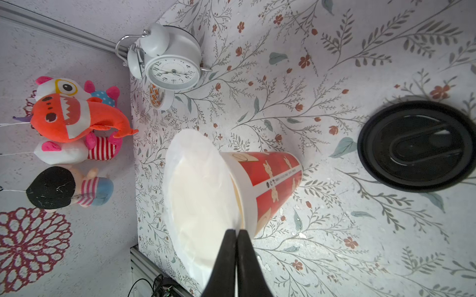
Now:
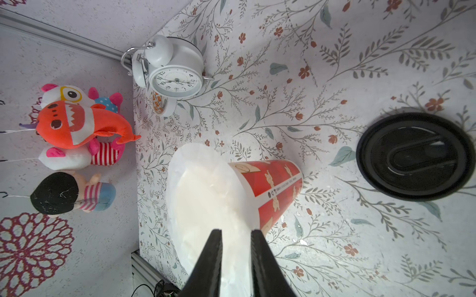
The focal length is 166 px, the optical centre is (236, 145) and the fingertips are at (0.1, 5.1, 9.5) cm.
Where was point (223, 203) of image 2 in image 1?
[218, 195]
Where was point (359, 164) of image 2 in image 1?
[360, 155]
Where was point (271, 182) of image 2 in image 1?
[269, 172]
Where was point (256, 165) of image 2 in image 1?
[254, 155]
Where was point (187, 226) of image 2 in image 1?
[183, 217]
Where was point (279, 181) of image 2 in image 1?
[278, 171]
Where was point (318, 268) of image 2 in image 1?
[317, 262]
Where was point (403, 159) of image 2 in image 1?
[406, 149]
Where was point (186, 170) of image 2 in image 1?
[182, 159]
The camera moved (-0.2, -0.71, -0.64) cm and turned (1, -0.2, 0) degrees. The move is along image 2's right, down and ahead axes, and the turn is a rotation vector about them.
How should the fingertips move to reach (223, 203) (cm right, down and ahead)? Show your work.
Match in image 1: (218, 195)
Lens distortion: small
Without the rotation = (218, 195) rotated by (-1, 0.2, 0) degrees = (218, 198)
Disparity in x = 218 - 223 = -5 px, too small to triangulate
Depth ~ 12.0 cm
Right of the camera ~ -0.9 cm
Down from the camera ~ 3.9 cm
Offset = (right, down, depth) - fingertips = (-0.9, 3.9, 12.0) - (0.1, 5.1, 9.5) = (-1.0, -1.2, 2.5) cm
Between the fingers? no
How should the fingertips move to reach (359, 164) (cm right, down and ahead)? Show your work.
Match in image 1: (360, 155)
Lens distortion: small
Without the rotation = (360, 155) rotated by (-1, 0.2, 0) degrees = (361, 158)
Disparity in y = 158 - 164 = -6 px, too small to triangulate
Depth ~ 20.6 cm
Right of the camera ~ 15.3 cm
Down from the camera ~ 2.2 cm
Offset = (right, down, depth) - fingertips = (15.3, 2.2, 20.6) - (0.1, 5.1, 9.5) = (15.2, -2.9, 11.1) cm
Between the fingers? no
